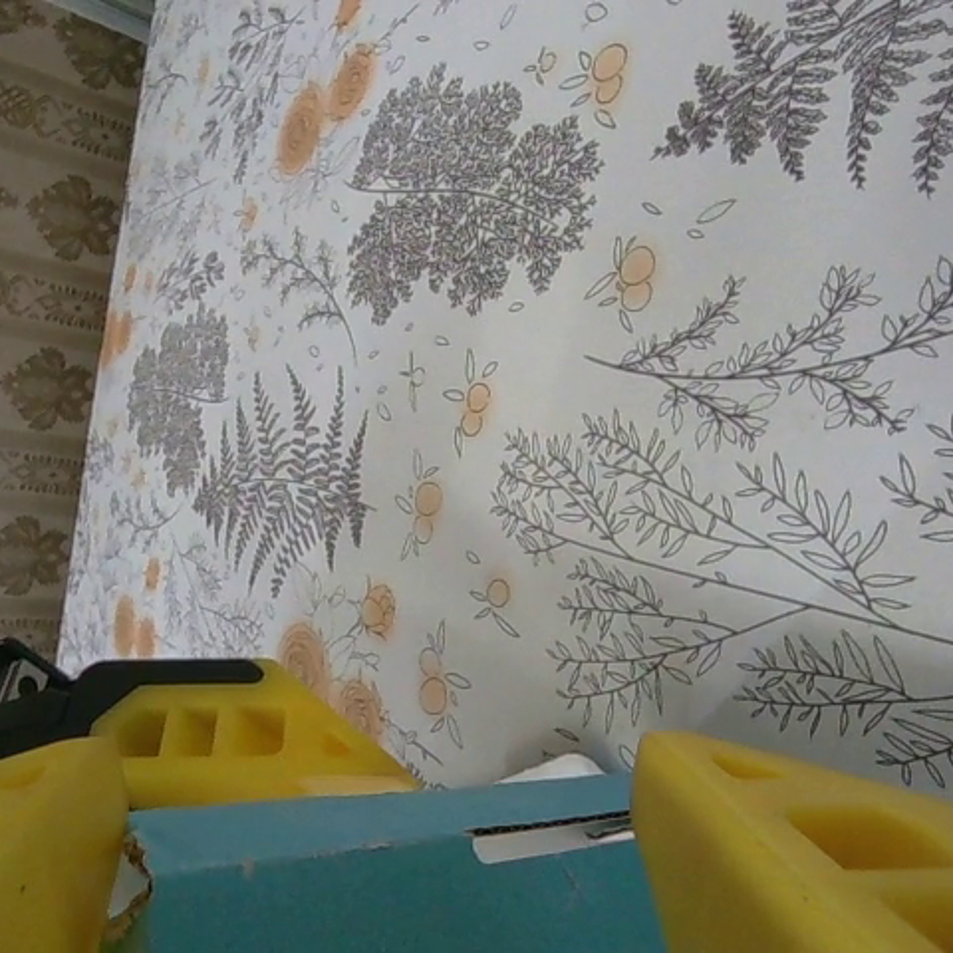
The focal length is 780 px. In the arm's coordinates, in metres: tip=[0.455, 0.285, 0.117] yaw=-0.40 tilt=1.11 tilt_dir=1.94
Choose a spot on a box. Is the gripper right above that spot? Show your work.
Box: pixel (318, 874)
Going straight down, the gripper lands at: (801, 729)
Error right in the picture ≈ -0.010 m
Error up in the picture ≈ -0.013 m
Picture right, in the arm's axes = (cos(yaw), sin(yaw)) = (cos(-0.40), sin(-0.40)) = (0.921, -0.389)
Picture up, in the arm's axes = (-sin(yaw), cos(yaw)) = (0.389, 0.921)
Move = error right * picture right + error up * picture up = -0.010 * (0.921, -0.389) + (-0.013) * (0.389, 0.921) = (-0.014, -0.008) m
Goal = tip + move = (0.455, 0.285) + (-0.014, -0.008) = (0.441, 0.277) m
Distance to move = sqrt((-0.014)^2 + (-0.008)^2) = 0.016 m
Lined up (within 0.02 m)? 0.016 < 0.02, so yes
